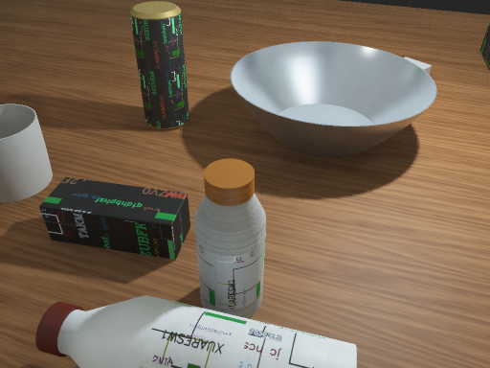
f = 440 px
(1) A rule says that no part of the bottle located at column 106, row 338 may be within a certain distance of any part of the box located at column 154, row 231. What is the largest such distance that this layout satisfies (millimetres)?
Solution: roughly 68 mm
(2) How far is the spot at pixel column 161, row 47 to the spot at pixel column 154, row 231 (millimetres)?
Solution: roughly 214 mm
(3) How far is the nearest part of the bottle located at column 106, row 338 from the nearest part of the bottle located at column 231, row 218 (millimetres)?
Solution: roughly 21 mm
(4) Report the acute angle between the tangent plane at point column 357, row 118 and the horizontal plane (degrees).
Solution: roughly 1°
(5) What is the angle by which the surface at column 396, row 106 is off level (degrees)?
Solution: roughly 51°
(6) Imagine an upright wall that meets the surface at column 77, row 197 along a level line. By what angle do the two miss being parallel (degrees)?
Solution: roughly 90°
